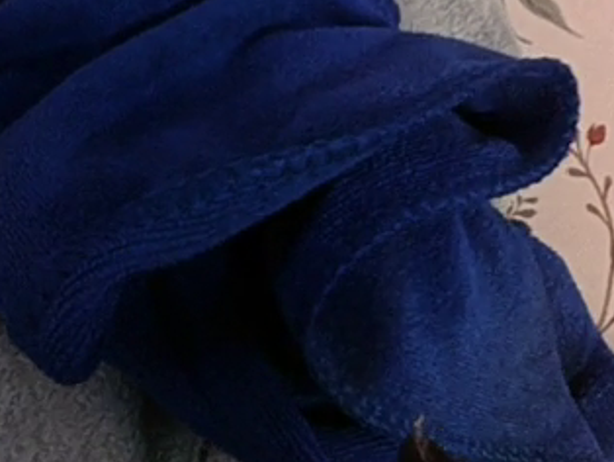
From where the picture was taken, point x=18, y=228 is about 11.6 cm away.
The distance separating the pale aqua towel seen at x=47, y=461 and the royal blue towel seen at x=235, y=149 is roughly 7.2 cm.
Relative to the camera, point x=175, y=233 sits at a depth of 11.0 cm.
